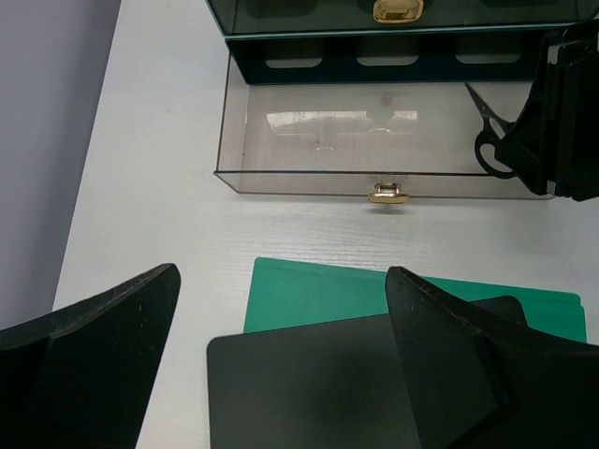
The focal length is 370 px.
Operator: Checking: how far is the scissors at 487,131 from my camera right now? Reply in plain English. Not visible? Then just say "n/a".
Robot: The scissors at 487,131 sits 32.9 centimeters from the camera.
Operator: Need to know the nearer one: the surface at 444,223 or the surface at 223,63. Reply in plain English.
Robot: Of the surface at 223,63 and the surface at 444,223, the one nearer the lens is the surface at 444,223.
